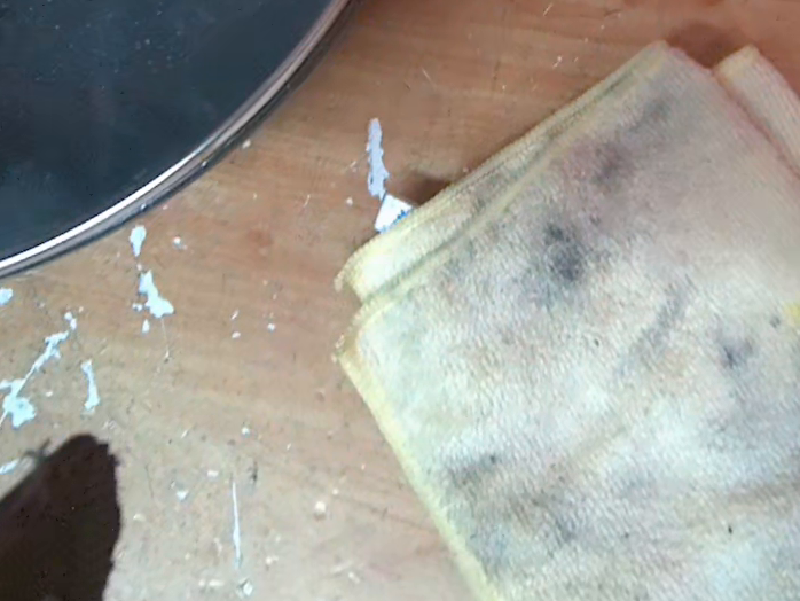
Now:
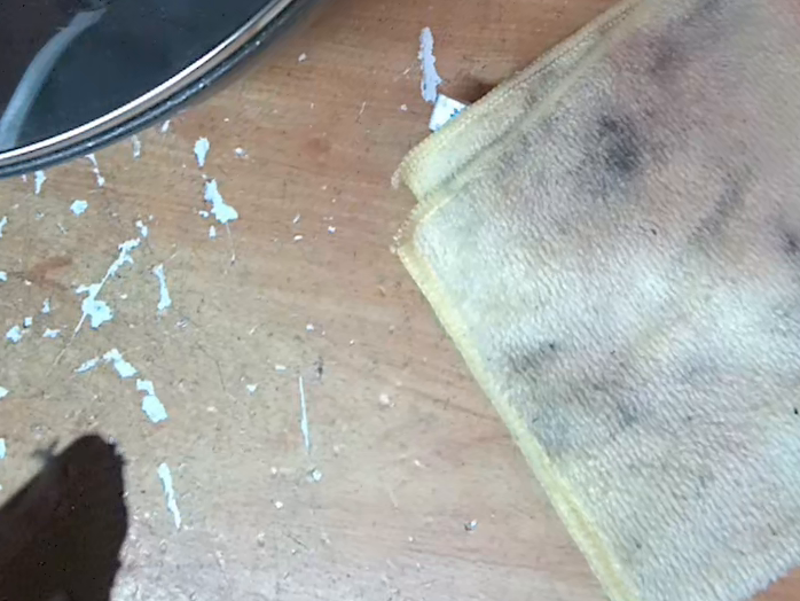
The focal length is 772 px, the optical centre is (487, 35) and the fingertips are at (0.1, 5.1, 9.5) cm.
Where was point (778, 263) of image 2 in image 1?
[716, 376]
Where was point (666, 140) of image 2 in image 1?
[610, 249]
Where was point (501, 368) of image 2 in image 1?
[440, 481]
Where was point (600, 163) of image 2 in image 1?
[544, 271]
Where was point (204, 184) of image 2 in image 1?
[139, 275]
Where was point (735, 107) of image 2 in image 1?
[678, 217]
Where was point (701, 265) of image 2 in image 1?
[641, 377]
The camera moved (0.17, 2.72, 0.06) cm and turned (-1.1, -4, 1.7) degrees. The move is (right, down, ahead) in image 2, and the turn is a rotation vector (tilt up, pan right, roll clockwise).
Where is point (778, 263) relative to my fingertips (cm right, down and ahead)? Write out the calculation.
Match in image 1: (716, 376)
Lens distortion: small, but non-square pixels can throw off triangulation
Depth ≈ 23.9 cm
Right of the camera ≈ 9.0 cm
Down from the camera ≈ 6.6 cm
From the fingertips = (right, down, depth) - fingertips = (9.0, 6.6, 23.9) - (0.1, 5.1, 9.5) = (8.9, 1.5, 14.4) cm
Would closing now pinch that exact spot? no
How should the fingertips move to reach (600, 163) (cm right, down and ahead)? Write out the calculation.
Match in image 1: (544, 271)
Lens distortion: small, but non-square pixels can throw off triangulation
Depth ≈ 25.0 cm
Right of the camera ≈ 3.6 cm
Down from the camera ≈ 3.9 cm
From the fingertips = (right, down, depth) - fingertips = (3.6, 3.9, 25.0) - (0.1, 5.1, 9.5) = (3.5, -1.2, 15.5) cm
Would closing now pinch that exact spot? no
